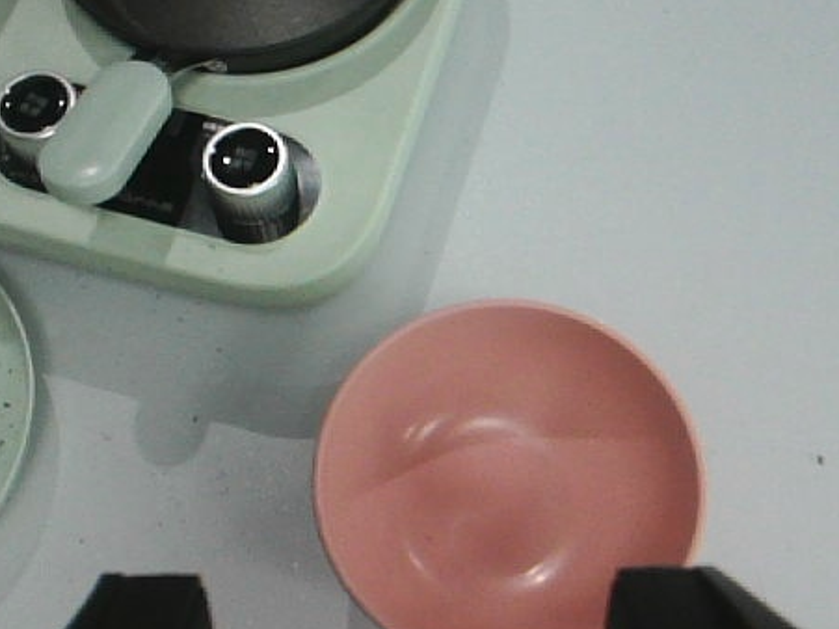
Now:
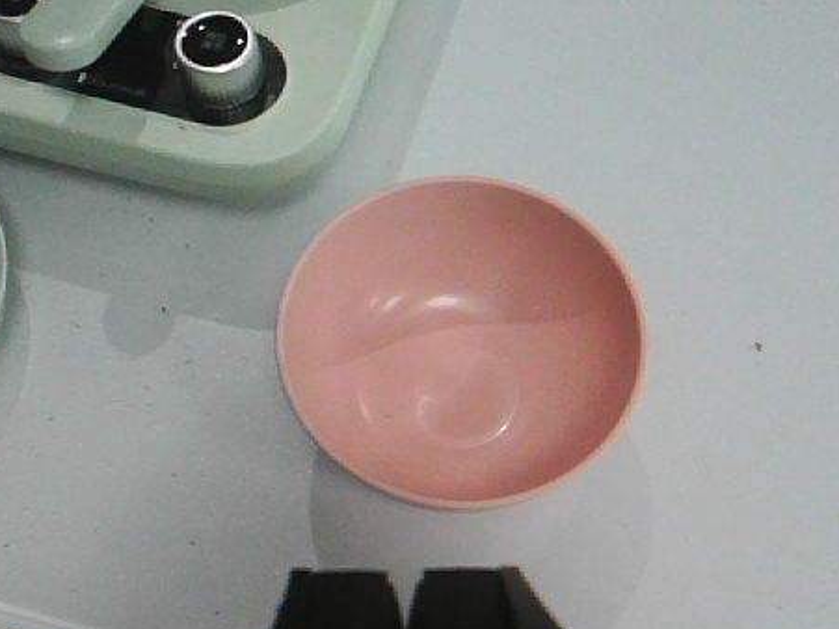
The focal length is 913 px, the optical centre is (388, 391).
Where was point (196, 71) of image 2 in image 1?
[225, 192]
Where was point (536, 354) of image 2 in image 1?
[582, 474]
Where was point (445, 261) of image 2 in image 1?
[486, 376]
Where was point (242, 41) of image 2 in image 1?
[273, 160]
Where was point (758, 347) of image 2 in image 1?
[819, 459]
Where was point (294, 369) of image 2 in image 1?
[331, 514]
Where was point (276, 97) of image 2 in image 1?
[309, 211]
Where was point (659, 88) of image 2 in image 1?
[712, 165]
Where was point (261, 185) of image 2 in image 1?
[294, 301]
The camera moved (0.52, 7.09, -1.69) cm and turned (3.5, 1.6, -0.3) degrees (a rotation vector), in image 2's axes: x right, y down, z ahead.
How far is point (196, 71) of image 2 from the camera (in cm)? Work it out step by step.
In image 1: (225, 192)
Lens distortion: small
Corrected for the turn = (225, 192) rotated by (-3.5, -1.6, 0.3) degrees = (201, 248)
Disparity in y = 248 - 71 = 177 px
Pixels from centre = 248 - 391 = -143 px
Depth = (focal length * move down - pixels from centre * move ahead) / disparity = (913 * 7.09 - (-143) * (-1.69)) / 177 = (6473.17 - 241.67) / 177 = 6231.5 / 177 = 35.2 cm
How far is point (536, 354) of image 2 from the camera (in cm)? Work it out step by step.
In image 1: (582, 474)
Lens distortion: small
Corrected for the turn = (582, 474) rotated by (-3.5, -1.6, 0.3) degrees = (556, 531)
Disparity in y = 531 - 354 = 177 px
Pixels from centre = 531 - 391 = 140 px
Depth = (focal length * move down - pixels from centre * move ahead) / disparity = (913 * 7.09 - 140 * (-1.69)) / 177 = (6473.17 - (-236.6)) / 177 = 6709.77 / 177 = 37.9 cm
